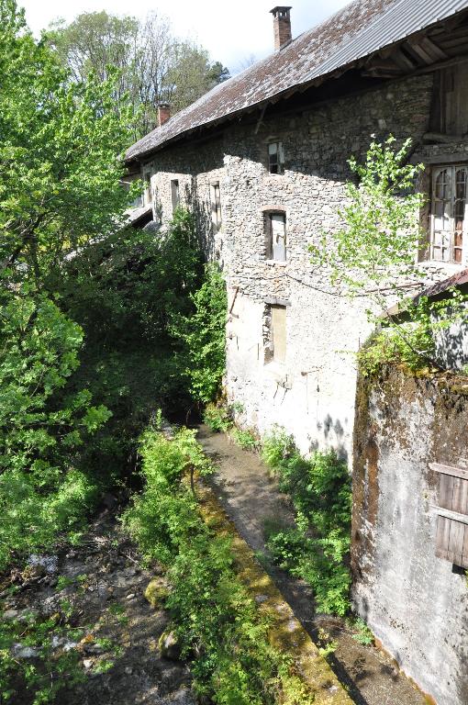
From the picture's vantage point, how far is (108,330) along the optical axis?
13.6 m

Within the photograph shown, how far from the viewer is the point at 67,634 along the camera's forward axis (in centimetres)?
724

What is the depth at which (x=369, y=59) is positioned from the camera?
6.63 metres

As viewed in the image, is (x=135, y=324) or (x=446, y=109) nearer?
(x=446, y=109)

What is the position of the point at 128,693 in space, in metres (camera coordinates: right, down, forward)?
(-1.37, 4.41, 6.88)

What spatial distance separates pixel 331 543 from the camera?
784 centimetres

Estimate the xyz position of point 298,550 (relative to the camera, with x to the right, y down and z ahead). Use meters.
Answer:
(0.99, 3.04, 8.16)

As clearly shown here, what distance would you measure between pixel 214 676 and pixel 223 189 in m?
9.53

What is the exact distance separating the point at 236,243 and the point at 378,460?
6.87 m

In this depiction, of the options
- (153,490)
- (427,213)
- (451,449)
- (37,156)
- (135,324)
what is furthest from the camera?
(135,324)

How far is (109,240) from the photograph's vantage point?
1293cm

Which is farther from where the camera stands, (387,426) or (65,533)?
(65,533)

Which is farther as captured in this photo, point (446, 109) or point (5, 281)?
point (5, 281)

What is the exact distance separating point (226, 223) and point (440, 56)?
6.07m

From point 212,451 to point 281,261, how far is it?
14.3 feet

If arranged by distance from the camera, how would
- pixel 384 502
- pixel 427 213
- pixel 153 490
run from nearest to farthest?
pixel 384 502 < pixel 427 213 < pixel 153 490

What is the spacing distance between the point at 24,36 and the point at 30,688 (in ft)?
38.2

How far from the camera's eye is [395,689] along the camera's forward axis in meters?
6.11

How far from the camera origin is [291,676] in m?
5.52

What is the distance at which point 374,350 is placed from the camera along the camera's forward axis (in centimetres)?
631

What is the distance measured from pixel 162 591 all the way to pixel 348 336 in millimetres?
5042

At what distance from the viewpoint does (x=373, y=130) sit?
7.88m

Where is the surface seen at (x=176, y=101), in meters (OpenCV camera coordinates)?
(-3.58, -15.66, 33.19)
